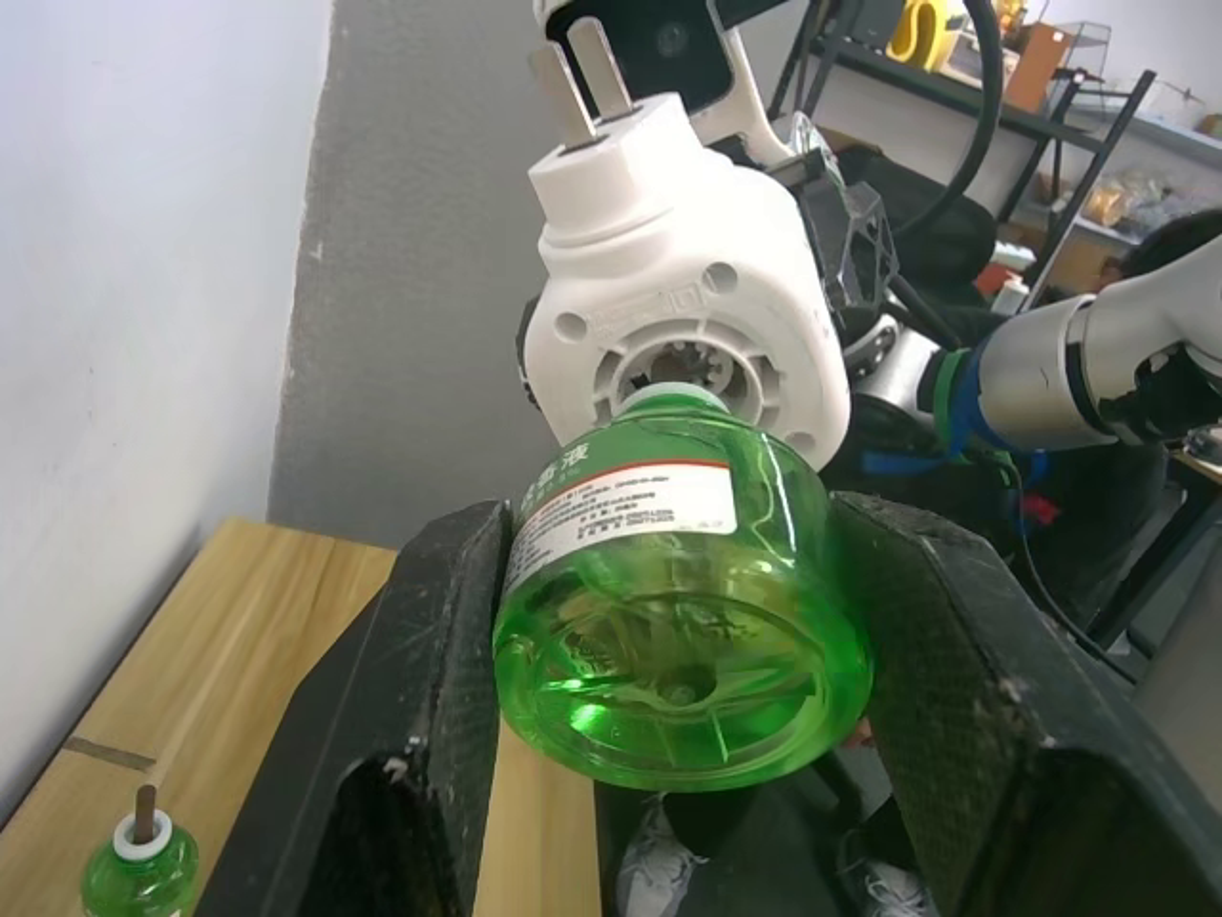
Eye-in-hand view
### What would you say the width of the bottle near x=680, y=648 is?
1.5 inches.

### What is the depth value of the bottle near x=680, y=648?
3.3 inches.

